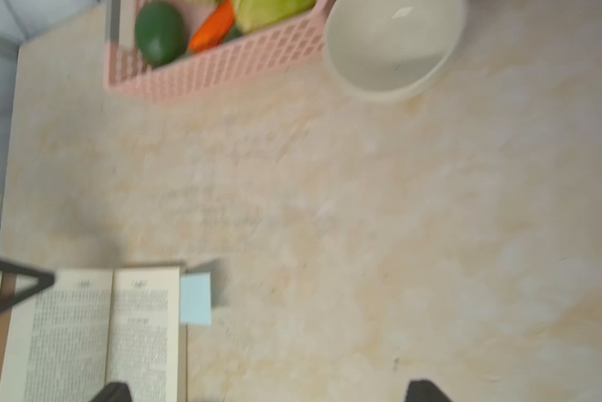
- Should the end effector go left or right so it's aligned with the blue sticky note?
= left
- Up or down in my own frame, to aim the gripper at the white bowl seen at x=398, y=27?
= Up.
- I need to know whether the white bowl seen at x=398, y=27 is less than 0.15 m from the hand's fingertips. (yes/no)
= No.
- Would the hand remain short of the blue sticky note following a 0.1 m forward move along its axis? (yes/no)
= Yes.
